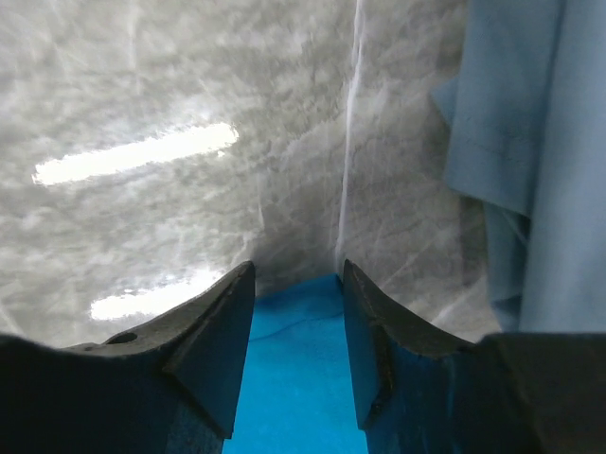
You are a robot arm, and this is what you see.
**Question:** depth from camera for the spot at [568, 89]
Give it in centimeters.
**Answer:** Estimated at 10.0 centimeters.

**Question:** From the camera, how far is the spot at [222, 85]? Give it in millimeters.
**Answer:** Maybe 131 millimeters.

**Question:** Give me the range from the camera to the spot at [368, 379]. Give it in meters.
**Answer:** Estimated at 0.081 meters.

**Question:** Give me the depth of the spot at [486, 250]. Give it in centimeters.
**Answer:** Around 15.1 centimeters.

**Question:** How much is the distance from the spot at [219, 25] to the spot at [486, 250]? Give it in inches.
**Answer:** roughly 5.2 inches

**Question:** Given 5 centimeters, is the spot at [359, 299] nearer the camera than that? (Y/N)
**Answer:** N

